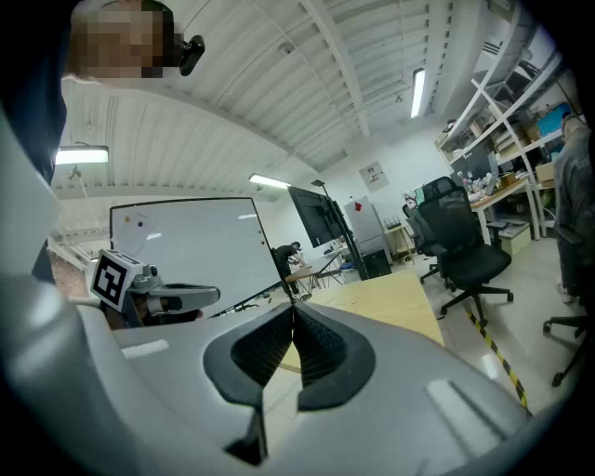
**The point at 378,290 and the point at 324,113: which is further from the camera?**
The point at 324,113.

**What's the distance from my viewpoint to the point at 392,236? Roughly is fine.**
Around 8 ft.

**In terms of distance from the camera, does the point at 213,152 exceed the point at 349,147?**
Nope.

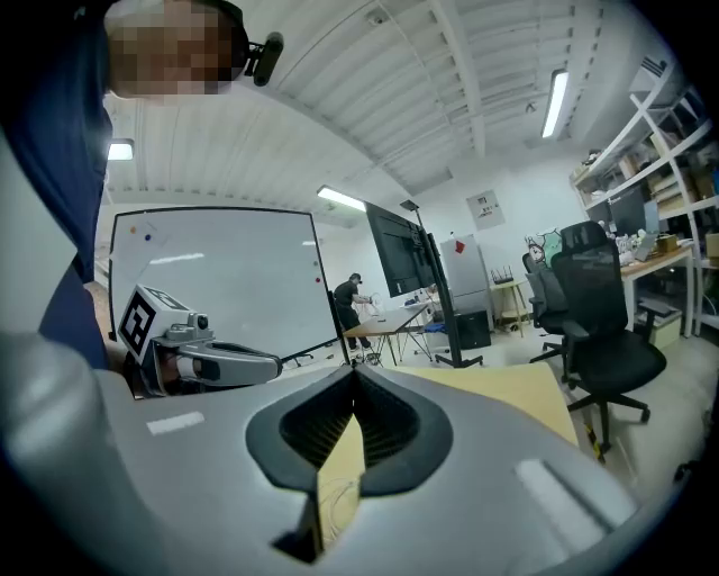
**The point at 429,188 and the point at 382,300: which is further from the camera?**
The point at 382,300.

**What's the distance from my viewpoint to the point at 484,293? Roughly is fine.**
Around 7 ft.

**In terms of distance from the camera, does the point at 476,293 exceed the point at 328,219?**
Nope.

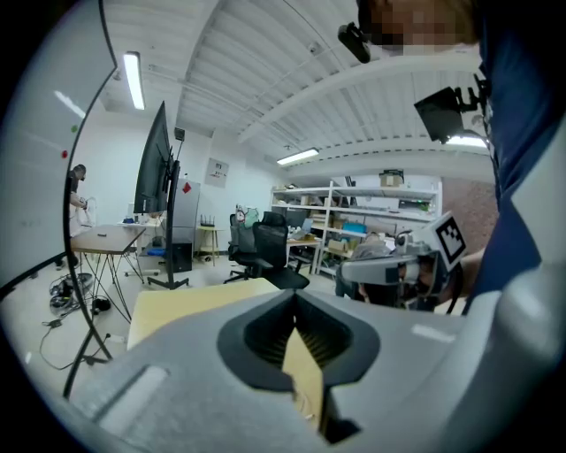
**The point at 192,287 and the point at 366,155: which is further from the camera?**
The point at 366,155.

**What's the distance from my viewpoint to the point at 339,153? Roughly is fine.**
Around 9 ft.

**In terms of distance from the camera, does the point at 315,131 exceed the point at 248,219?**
Yep.

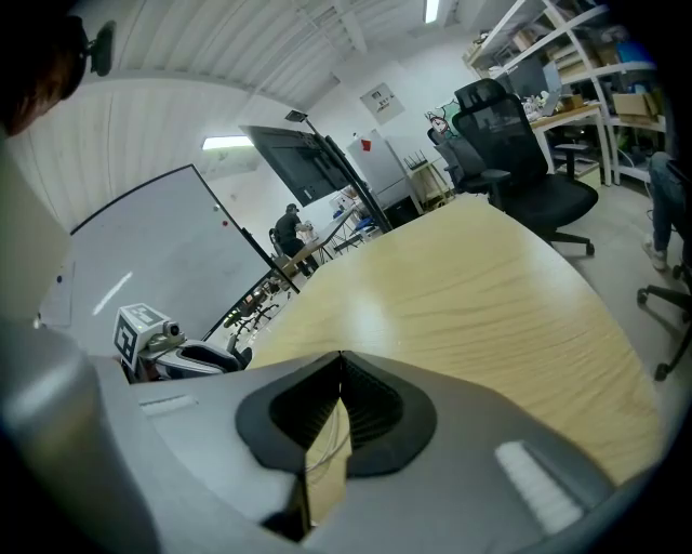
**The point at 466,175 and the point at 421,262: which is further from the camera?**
The point at 466,175.

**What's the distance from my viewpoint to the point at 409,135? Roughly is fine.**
Around 6 ft.

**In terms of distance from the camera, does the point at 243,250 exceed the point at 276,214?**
Nope.

